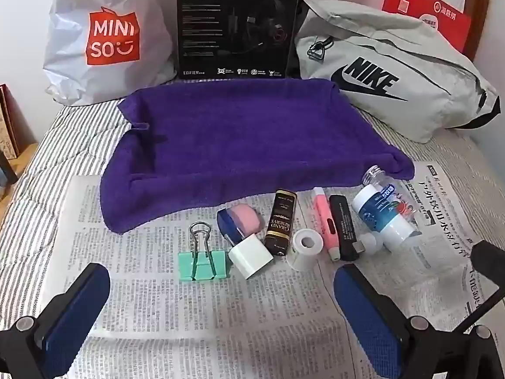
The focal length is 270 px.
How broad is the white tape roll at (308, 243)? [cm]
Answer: 2.6 cm.
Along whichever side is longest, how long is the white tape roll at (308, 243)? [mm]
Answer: 40 mm.
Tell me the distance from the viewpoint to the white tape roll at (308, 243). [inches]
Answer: 9.1 in.
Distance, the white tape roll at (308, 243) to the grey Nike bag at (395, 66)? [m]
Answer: 0.353 m.
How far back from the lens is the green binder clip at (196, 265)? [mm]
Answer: 227 mm.
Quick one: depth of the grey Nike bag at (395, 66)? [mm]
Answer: 348 mm.
